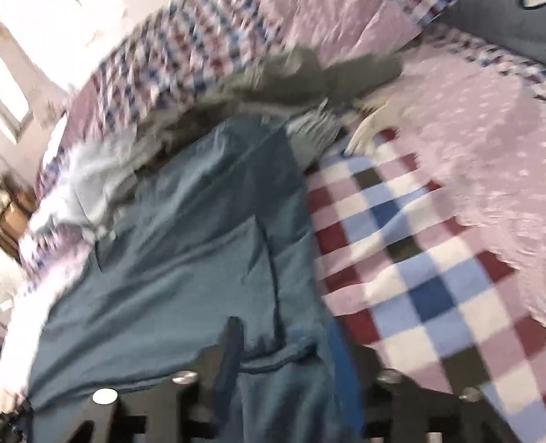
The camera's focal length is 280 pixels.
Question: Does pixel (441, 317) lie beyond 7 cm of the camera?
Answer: yes

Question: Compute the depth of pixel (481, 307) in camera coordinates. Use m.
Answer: ~0.116 m

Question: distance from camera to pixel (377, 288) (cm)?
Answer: ~16.1 cm

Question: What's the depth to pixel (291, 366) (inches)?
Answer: ~5.5 in

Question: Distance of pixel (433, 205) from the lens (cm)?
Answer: ~18.3 cm

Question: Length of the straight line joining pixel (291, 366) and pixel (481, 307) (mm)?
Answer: ~113 mm

